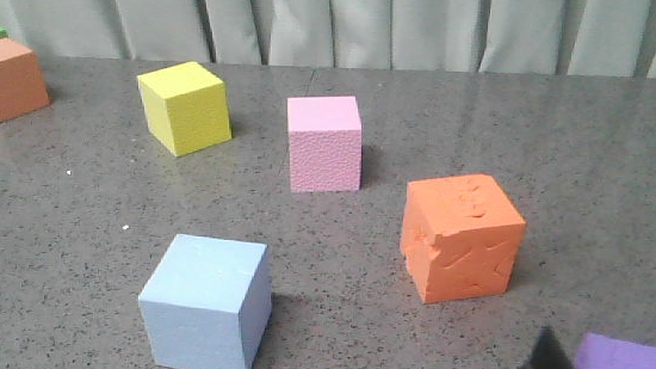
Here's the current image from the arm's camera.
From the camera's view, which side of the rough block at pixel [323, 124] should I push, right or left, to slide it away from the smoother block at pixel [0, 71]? left
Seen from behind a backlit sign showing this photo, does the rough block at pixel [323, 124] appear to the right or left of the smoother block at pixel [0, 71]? left
